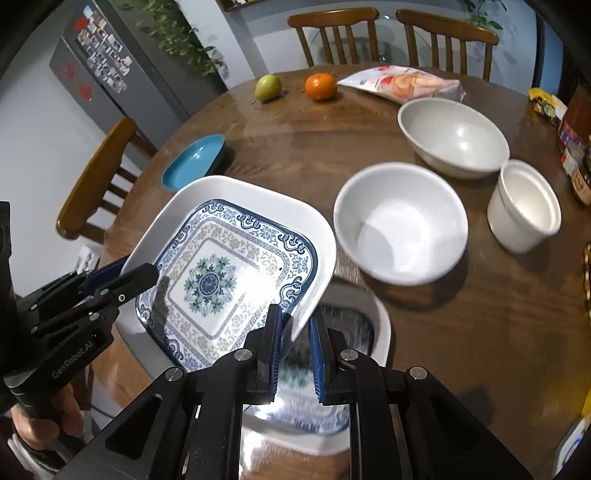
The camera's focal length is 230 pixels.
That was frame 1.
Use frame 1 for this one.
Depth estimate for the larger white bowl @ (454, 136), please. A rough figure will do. ~21 cm
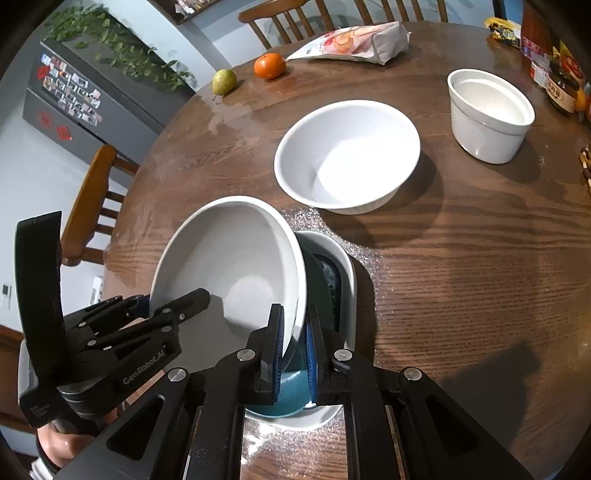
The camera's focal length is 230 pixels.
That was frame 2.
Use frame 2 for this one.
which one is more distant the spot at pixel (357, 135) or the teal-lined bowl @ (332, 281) the spot at pixel (357, 135)
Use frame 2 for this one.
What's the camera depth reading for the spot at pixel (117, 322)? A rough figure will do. ~14 cm
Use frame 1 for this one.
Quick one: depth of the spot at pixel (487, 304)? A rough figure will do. ~15 cm
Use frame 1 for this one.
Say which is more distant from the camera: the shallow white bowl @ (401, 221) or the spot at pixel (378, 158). the spot at pixel (378, 158)
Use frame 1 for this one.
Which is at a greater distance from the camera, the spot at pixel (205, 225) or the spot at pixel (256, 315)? the spot at pixel (205, 225)
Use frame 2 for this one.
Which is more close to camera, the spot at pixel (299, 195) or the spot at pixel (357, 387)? the spot at pixel (357, 387)
